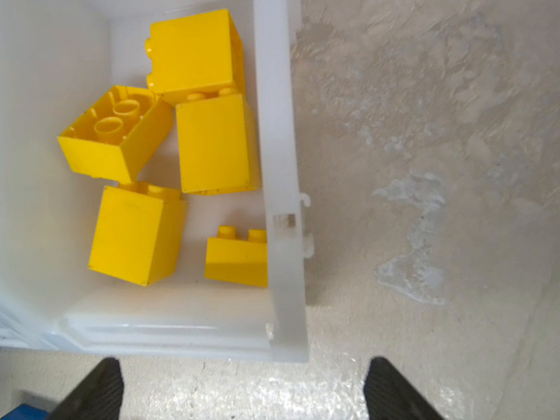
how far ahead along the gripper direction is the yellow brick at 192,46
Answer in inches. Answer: Approximately 4.0 in.
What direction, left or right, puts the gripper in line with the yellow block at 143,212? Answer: Left.
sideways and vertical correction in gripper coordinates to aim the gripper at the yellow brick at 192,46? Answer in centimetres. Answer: Left by 2.2 cm / up by 7.5 cm.
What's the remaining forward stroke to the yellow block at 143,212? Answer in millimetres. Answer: Approximately 72 mm.
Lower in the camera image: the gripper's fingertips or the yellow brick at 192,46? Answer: The gripper's fingertips.
